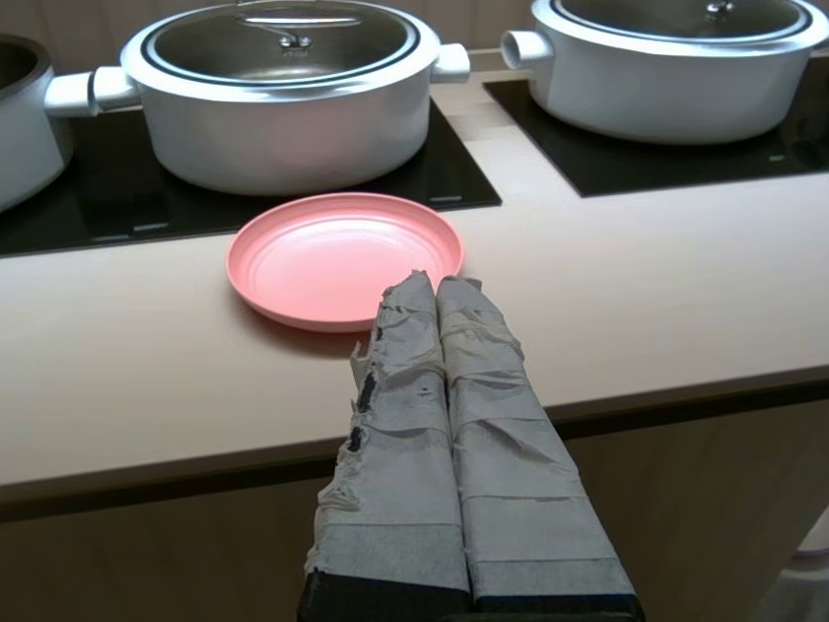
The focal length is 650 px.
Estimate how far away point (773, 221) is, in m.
0.609
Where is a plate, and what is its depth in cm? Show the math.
Location: (341, 256)
Opposite edges: (225, 262), (463, 262)
Span in the image = 463 - 225 = 238 px
Physical span: about 19.4 cm
Depth = focal length * physical span / span in the image = 650 * 19.4 / 238 = 53.0 cm
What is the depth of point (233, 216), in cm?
62.4
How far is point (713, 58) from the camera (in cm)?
64.5
